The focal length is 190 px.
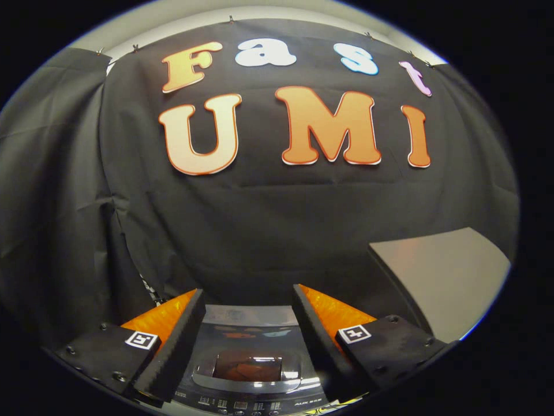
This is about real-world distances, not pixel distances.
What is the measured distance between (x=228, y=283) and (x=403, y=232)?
2.809 ft

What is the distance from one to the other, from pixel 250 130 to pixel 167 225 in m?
0.567

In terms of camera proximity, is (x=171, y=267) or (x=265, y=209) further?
(x=171, y=267)

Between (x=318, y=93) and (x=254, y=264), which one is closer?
(x=318, y=93)

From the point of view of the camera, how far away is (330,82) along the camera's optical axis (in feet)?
1.784

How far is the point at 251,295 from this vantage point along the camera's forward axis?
80.9cm

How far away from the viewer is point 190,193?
2.219ft

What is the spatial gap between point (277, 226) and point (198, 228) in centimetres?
32.0

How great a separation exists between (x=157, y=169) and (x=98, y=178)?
271mm

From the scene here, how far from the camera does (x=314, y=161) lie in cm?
63.3

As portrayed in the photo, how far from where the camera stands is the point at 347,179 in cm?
65.3

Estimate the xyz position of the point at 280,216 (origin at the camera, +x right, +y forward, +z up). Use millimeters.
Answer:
(12, 694, -37)

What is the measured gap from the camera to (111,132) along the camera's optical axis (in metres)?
0.527

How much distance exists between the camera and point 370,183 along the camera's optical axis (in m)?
0.656

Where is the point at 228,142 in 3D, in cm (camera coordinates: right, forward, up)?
(-16.3, 61.2, 26.6)

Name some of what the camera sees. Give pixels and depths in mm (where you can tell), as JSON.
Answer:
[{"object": "grey tabletop", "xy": [440, 277]}, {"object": "black cloth wall", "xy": [247, 231], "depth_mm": 714}, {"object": "washing machine", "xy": [247, 370]}]

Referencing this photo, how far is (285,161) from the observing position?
2.075ft
